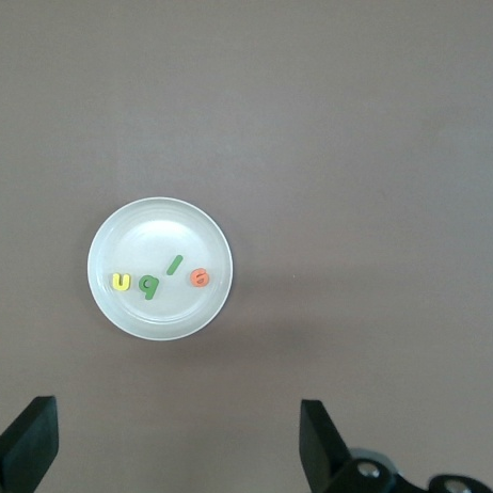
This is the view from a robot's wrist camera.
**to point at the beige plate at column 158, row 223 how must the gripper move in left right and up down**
5.7 cm left and 5.9 cm up to line up with the beige plate.

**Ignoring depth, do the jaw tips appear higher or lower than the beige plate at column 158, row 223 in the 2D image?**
In the 2D image, the jaw tips appear lower than the beige plate at column 158, row 223.

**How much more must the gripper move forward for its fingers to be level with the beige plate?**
42.4 cm along the approach axis.

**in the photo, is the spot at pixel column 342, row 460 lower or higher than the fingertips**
The spot at pixel column 342, row 460 is lower in the photo.

